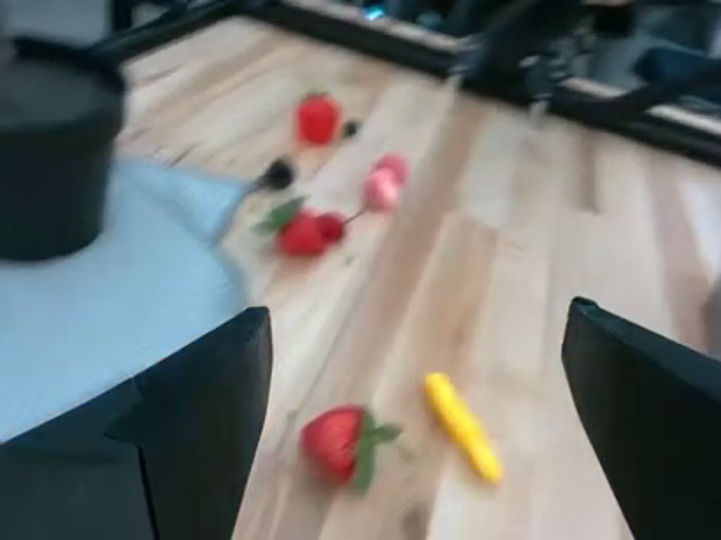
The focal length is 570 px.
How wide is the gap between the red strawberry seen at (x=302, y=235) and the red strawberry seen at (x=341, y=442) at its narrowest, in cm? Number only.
13
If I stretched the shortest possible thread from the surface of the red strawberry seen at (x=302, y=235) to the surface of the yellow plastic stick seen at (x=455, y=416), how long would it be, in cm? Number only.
11
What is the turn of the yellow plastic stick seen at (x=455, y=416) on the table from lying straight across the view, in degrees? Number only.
61
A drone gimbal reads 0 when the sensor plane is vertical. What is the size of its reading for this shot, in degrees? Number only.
39
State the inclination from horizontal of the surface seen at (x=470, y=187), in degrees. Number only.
0
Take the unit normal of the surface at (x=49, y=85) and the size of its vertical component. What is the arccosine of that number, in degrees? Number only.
4
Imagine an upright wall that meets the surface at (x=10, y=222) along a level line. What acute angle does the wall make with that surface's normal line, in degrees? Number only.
83
